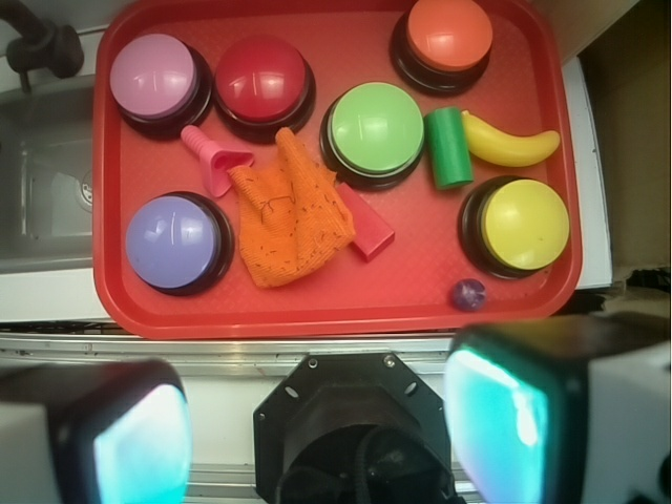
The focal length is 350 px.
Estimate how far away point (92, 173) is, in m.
0.280
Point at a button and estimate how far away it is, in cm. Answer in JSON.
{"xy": [259, 72], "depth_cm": 25.6}
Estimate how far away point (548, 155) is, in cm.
27.9
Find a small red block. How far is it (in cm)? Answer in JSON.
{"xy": [365, 226], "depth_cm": 27.3}
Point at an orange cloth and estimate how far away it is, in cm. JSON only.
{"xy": [289, 215], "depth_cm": 26.6}
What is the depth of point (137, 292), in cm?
28.8
